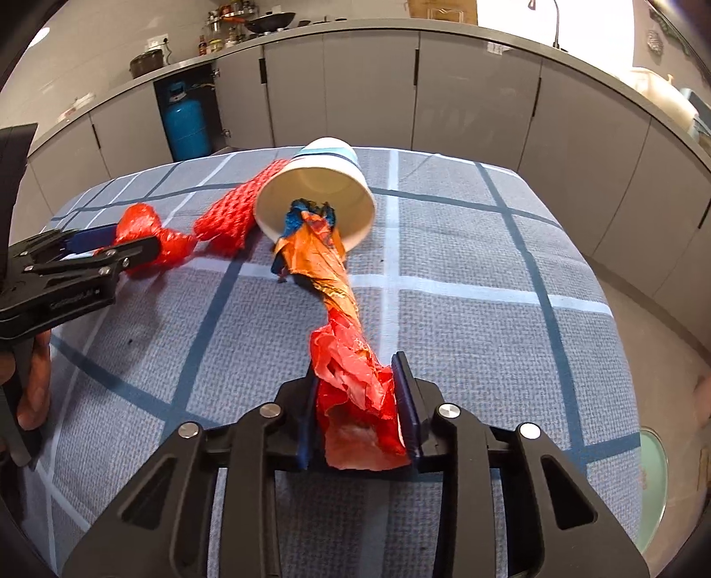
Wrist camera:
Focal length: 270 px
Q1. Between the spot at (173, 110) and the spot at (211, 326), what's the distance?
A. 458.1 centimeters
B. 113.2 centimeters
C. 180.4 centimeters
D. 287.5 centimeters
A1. C

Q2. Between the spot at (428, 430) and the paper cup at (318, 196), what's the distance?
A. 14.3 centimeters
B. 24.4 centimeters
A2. A

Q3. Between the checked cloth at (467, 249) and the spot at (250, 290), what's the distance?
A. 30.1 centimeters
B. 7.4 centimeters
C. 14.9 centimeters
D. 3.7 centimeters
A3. C

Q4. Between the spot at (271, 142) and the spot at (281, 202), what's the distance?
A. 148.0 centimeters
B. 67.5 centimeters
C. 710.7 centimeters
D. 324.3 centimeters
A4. A

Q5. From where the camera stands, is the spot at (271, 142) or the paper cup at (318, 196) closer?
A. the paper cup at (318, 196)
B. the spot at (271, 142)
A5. A

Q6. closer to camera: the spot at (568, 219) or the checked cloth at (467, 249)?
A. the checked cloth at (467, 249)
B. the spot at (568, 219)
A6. A

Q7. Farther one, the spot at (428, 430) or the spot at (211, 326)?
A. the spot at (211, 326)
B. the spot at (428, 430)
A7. A

